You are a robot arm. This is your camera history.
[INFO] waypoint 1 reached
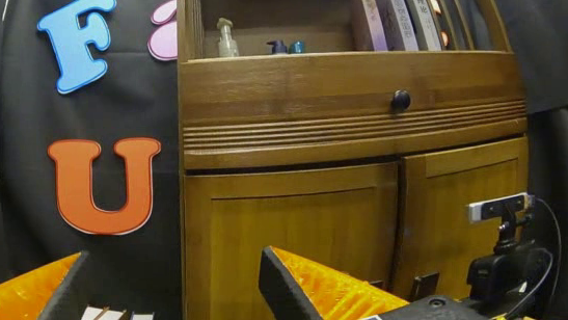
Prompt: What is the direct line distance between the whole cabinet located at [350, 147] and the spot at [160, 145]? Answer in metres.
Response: Around 0.504 m, point to point.

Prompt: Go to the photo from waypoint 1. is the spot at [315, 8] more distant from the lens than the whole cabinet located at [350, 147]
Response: Yes

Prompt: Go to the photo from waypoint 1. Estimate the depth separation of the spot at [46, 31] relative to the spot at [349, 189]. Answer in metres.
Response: Roughly 0.274 m farther from the camera.

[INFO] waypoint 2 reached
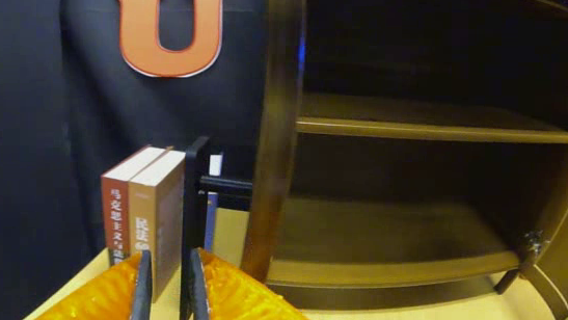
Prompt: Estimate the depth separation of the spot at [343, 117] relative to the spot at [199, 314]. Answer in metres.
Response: 0.292 m more distance.

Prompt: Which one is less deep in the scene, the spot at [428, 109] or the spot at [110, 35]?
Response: That would be the spot at [428, 109].

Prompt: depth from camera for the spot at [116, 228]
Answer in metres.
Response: 0.400 m.

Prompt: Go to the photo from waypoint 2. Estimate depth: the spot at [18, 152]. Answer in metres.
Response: The camera is 0.561 m from the spot at [18, 152].

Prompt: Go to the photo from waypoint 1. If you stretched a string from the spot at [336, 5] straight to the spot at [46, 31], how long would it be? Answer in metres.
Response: Roughly 0.798 m.

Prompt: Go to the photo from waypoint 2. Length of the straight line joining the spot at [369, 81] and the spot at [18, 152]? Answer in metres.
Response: That's roughly 0.768 m.

